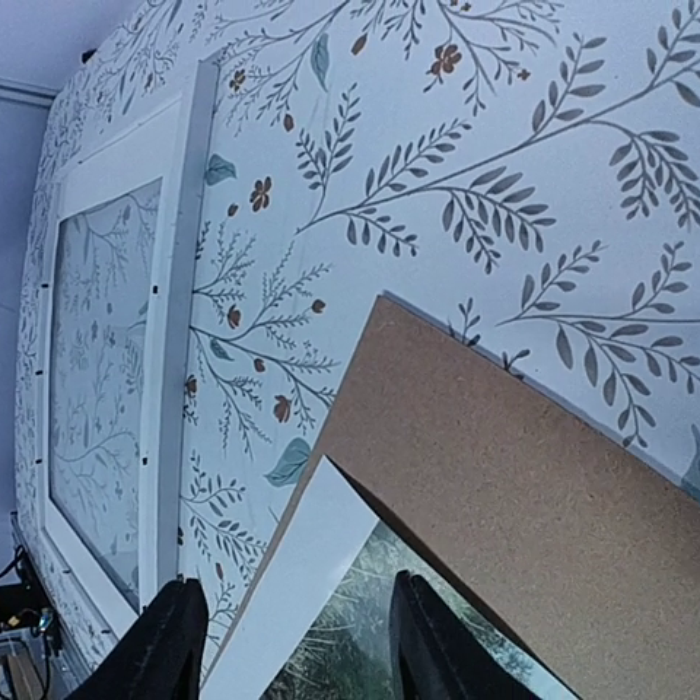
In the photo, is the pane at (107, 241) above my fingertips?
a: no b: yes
b
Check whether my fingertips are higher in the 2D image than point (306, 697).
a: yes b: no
a
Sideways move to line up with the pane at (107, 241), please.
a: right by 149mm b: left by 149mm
b
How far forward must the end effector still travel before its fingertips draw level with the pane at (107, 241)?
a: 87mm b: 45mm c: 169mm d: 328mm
d
